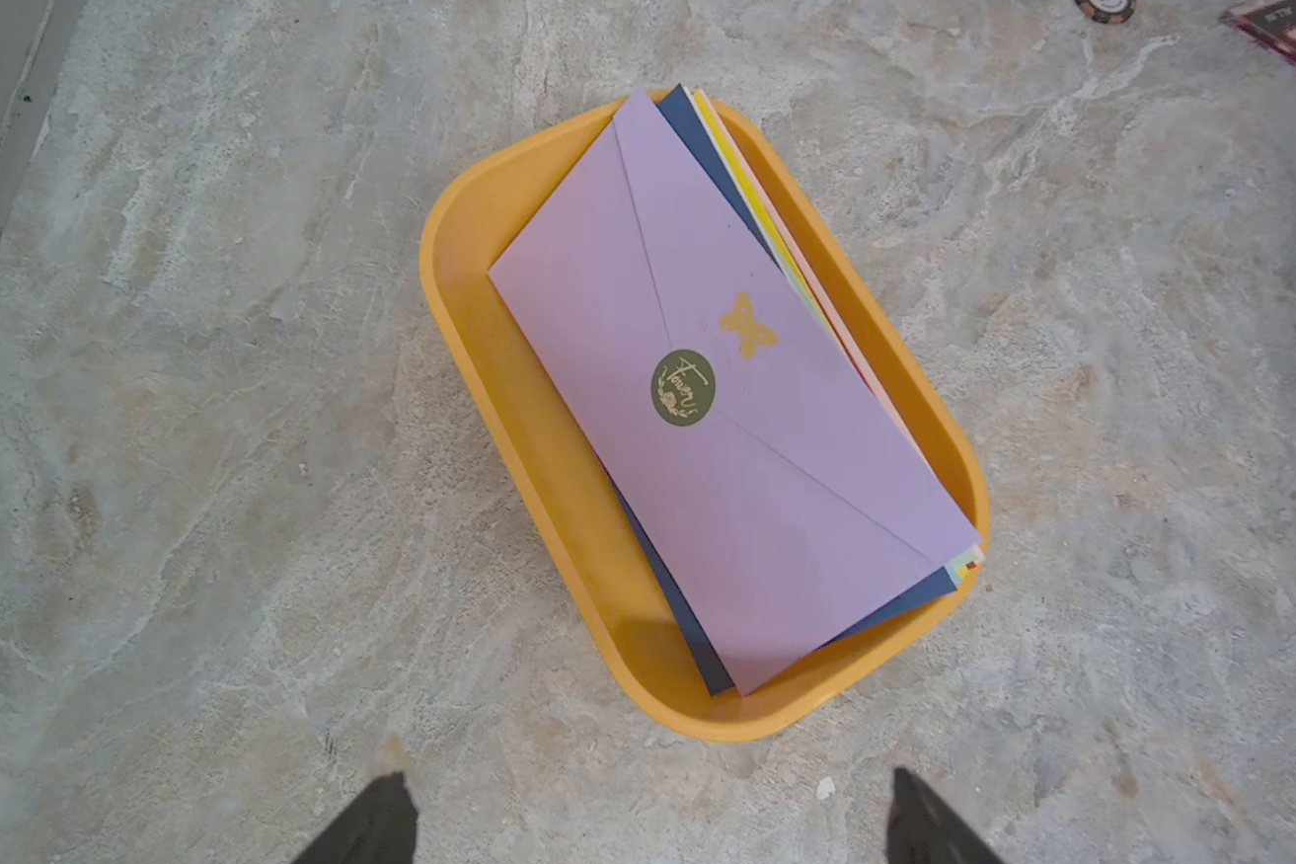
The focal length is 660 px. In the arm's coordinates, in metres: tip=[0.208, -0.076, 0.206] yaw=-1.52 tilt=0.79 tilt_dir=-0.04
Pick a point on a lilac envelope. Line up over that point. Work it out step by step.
Lilac envelope: pixel (793, 508)
Spot straight below the gripper: (611, 701)
Gap right in the picture ≈ 0.064 m
Gap up in the picture ≈ 0.066 m
Picture right, in the arm's axes = (cos(yaw), sin(yaw)) = (cos(-1.52), sin(-1.52)) = (0.051, -0.999)
Picture up, in the arm's axes = (-sin(yaw), cos(yaw)) = (0.999, 0.051)
Move = gap right × picture right + gap up × picture up = 0.064 × (0.051, -0.999) + 0.066 × (0.999, 0.051) = (0.069, -0.061) m
Goal = tip + move = (0.208, -0.076) + (0.069, -0.061) = (0.277, -0.137) m
Distance to move = √(0.069² + (-0.061)²) = 0.092 m
Lined up to begin with (within 0.02 m)? 0.092 ≥ 0.02, so no
